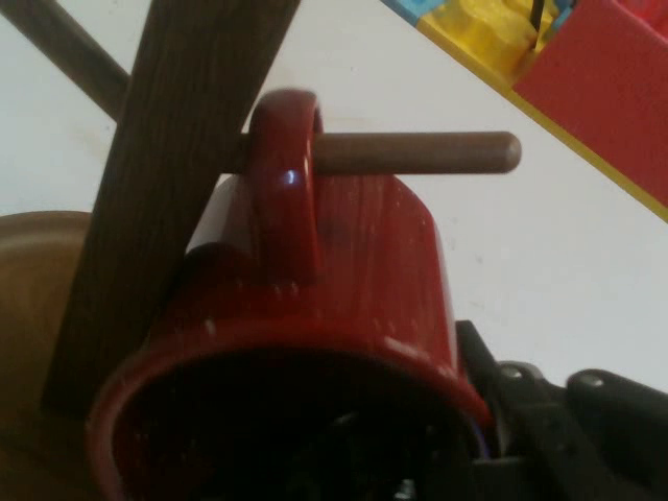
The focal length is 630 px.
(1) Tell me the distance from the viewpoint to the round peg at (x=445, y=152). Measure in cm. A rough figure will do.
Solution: 13
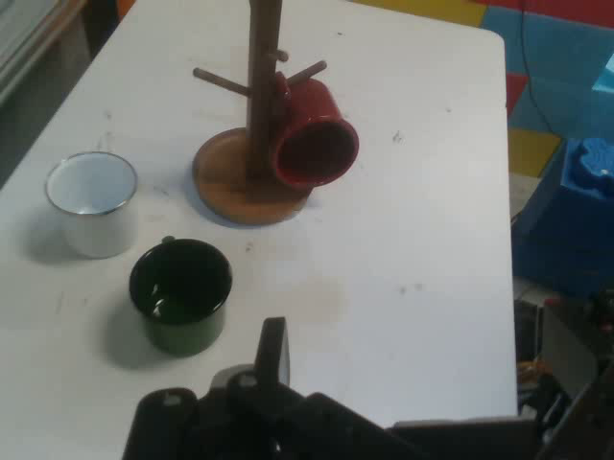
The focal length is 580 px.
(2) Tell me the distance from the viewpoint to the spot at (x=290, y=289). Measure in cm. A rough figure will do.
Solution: 63
